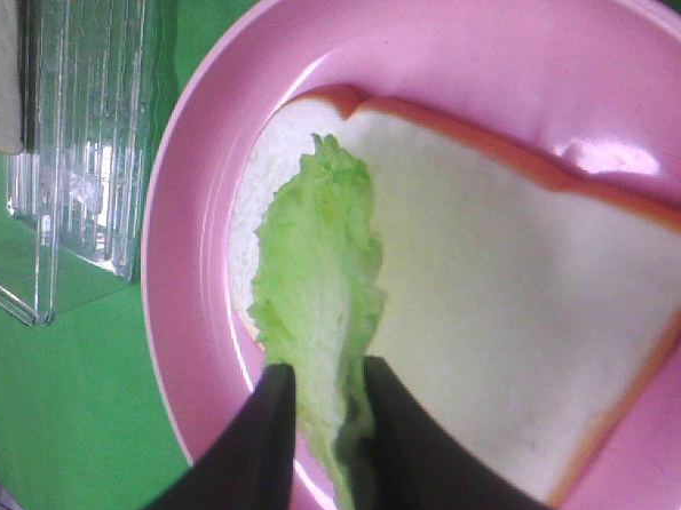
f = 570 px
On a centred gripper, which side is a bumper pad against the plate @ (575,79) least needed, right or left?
left
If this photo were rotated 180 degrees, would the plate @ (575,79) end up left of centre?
yes
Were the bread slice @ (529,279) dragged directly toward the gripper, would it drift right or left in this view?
left
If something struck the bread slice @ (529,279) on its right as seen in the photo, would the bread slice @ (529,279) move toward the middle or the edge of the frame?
the middle
